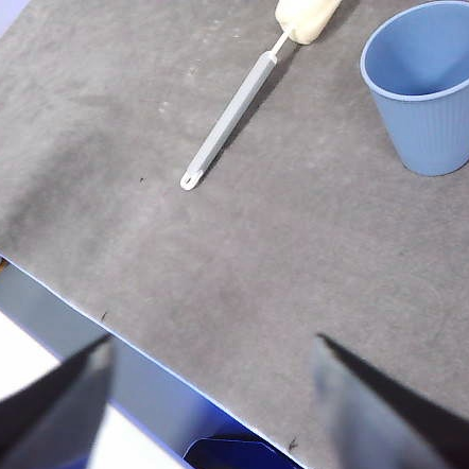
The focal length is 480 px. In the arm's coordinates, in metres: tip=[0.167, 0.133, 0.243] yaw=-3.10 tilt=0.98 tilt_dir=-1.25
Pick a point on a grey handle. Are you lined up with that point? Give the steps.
Grey handle: at (222, 129)
Spot straight below the gripper: (347, 465)
Error right in the image ~ -0.080 m
Error up in the image ~ 0.317 m
Image right, in the arm's axes = (cos(yaw), sin(yaw)) = (cos(-3.10), sin(-3.10)) = (-0.999, -0.042)
Image up, in the arm's axes = (-sin(yaw), cos(yaw)) = (0.042, -0.999)
Move = error right * image right + error up * image up = -0.080 * (-0.999, -0.042) + 0.317 * (0.042, -0.999) = (0.093, -0.313) m
Target = tip + move = (0.167, 0.133) + (0.093, -0.313) = (0.260, -0.180) m
Length of the move = sqrt(0.093**2 + (-0.313)**2) = 0.327 m
Lined up (within 0.02 m)? 0.327 >= 0.02, so no
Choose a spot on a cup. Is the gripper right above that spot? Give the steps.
Cup: at (427, 63)
Spot straight below the gripper: (347, 465)
Error right in the image ~ 0.106 m
Error up in the image ~ 0.261 m
Image right, in the arm's axes = (cos(yaw), sin(yaw)) = (cos(-3.10), sin(-3.10)) = (-0.999, -0.042)
Image up, in the arm's axes = (-sin(yaw), cos(yaw)) = (0.042, -0.999)
Move = error right * image right + error up * image up = 0.106 * (-0.999, -0.042) + 0.261 * (0.042, -0.999) = (-0.095, -0.265) m
Target = tip + move = (0.167, 0.133) + (-0.095, -0.265) = (0.072, -0.132) m
Length of the move = sqrt((-0.095)**2 + (-0.265)**2) = 0.282 m
Lined up (within 0.02 m)? 0.282 >= 0.02, so no
